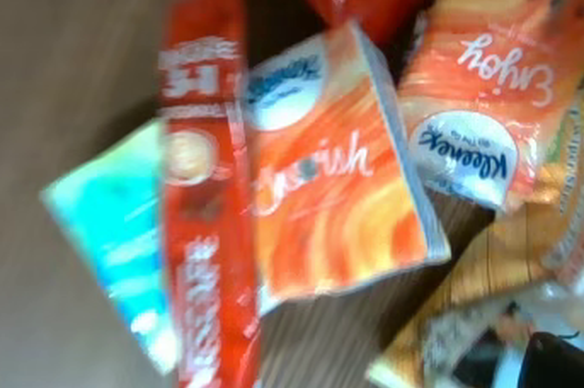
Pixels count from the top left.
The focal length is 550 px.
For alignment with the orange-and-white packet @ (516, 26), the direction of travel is right.
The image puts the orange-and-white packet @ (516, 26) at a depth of 16 centimeters.
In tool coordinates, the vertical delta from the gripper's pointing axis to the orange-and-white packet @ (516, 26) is 4 centimeters up.
